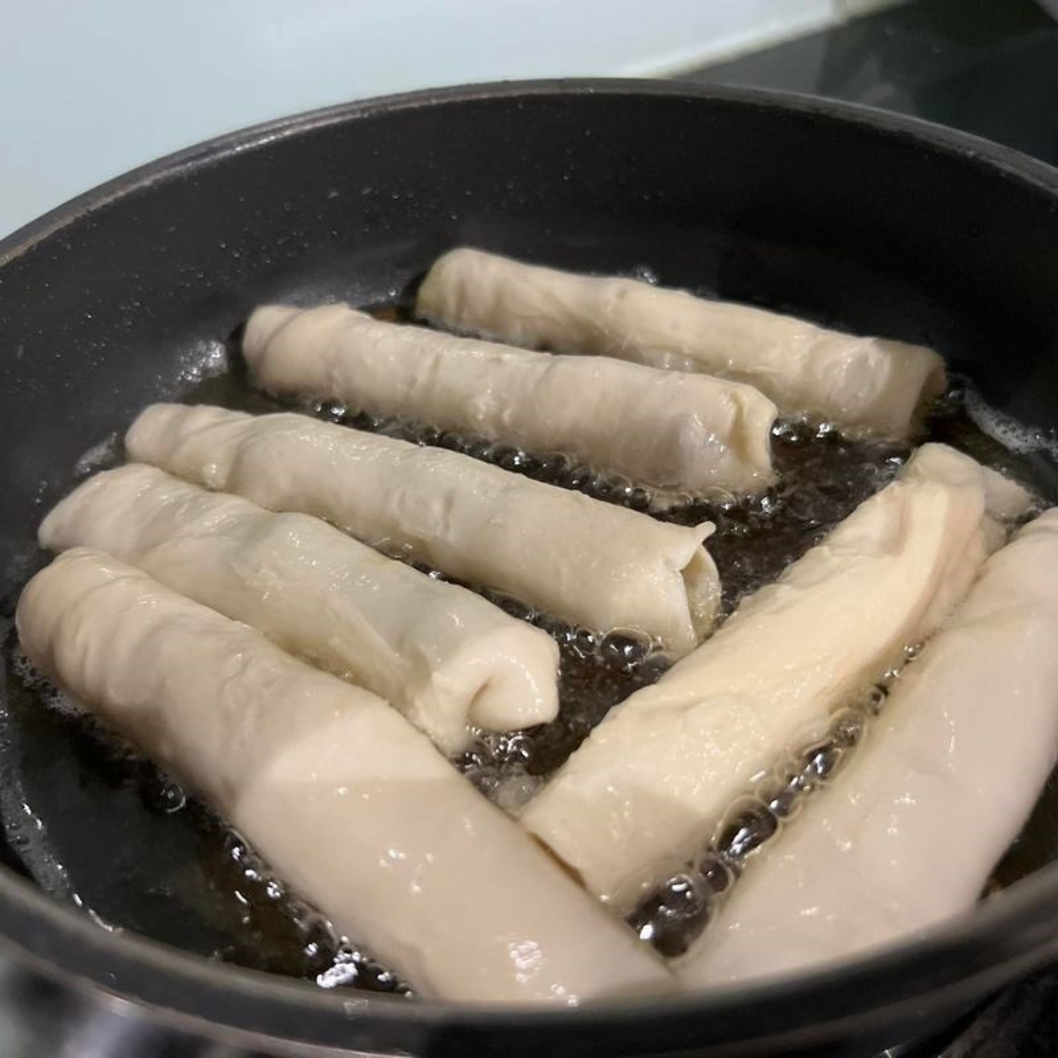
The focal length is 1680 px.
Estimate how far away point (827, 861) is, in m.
0.245
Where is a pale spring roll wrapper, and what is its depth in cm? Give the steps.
Pixel: (329, 792)
Endpoints: (33, 581), (663, 988)
Size in pixels = √((663 - 33)² + (988 - 581)²) = 750 px
Real size ≈ 11.5 cm
Depth = focal length · real size / size in pixels = 1680 · 11.5 / 750 = 25.8 cm
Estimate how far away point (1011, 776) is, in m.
0.255
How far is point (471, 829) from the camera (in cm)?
25.2
